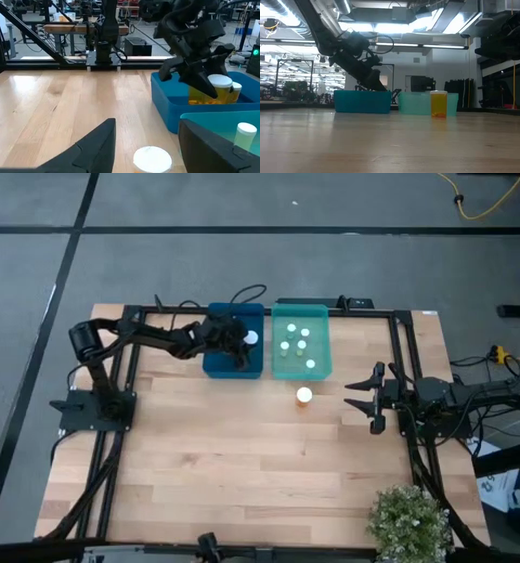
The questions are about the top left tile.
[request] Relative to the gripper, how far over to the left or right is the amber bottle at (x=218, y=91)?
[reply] right: 165 mm
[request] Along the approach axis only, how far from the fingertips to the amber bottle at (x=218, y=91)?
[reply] about 269 mm
